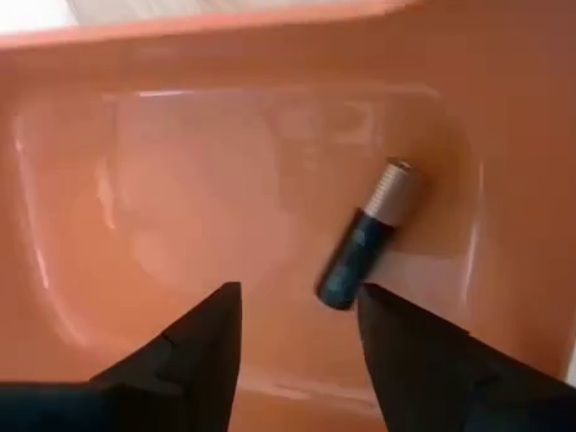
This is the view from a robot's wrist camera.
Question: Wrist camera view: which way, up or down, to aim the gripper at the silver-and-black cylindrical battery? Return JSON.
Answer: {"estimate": "up"}

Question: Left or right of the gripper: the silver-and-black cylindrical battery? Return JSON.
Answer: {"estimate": "right"}

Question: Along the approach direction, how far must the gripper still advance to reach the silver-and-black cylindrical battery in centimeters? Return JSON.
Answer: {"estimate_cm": 1.9}

